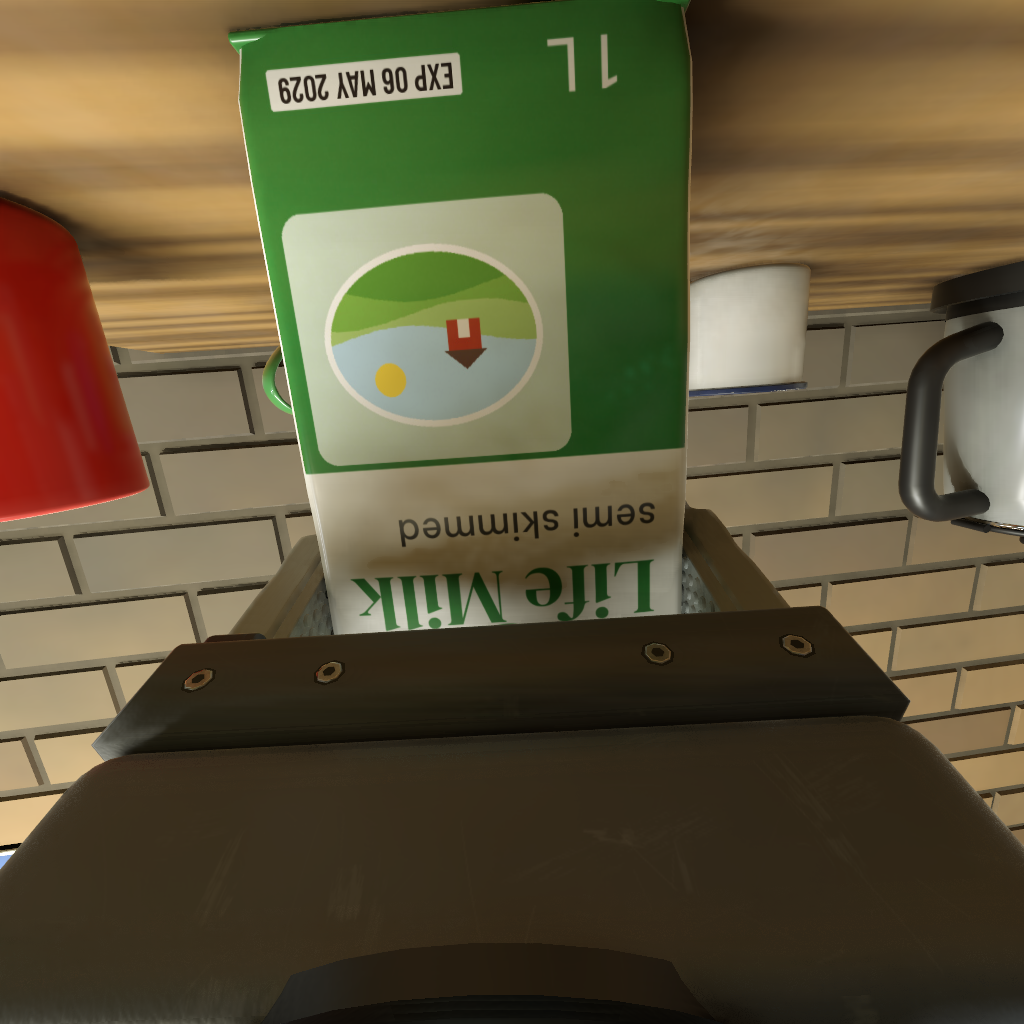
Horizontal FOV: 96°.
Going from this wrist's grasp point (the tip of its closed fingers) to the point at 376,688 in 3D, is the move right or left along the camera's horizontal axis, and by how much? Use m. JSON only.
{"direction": "left", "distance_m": 0.018}

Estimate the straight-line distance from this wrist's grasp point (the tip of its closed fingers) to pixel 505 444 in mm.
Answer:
63

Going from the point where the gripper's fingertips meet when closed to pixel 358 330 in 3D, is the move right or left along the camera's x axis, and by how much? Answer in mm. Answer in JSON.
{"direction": "left", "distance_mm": 31}

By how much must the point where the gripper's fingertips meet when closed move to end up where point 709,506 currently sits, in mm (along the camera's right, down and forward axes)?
(253, -5, 418)

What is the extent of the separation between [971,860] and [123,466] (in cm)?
23.0

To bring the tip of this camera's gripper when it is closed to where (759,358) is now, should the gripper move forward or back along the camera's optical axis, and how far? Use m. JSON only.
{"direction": "forward", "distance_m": 0.141}

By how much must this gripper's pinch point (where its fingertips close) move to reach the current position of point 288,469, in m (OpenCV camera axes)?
(-0.251, -0.046, 0.354)

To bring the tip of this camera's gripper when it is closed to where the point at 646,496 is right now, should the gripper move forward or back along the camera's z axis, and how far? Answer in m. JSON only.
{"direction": "back", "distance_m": 0.058}

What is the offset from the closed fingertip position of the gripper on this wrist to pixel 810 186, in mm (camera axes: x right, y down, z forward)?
(118, -125, 15)

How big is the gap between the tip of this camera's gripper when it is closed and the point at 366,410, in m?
0.07

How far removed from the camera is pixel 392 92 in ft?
0.28

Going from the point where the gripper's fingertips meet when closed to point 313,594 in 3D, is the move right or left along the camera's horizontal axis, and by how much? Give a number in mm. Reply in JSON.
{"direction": "left", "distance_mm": 46}

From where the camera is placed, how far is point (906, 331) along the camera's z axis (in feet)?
1.82

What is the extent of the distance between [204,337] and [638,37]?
43.8 cm

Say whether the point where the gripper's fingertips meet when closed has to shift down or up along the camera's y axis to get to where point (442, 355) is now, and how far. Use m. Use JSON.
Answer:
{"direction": "up", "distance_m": 0.031}

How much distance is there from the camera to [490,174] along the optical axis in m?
0.09

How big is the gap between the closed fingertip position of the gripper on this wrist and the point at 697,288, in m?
0.25

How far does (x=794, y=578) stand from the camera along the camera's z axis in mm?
617

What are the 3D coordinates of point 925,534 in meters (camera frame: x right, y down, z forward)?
(0.564, 0.031, 0.623)

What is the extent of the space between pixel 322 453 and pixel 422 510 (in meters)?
0.03
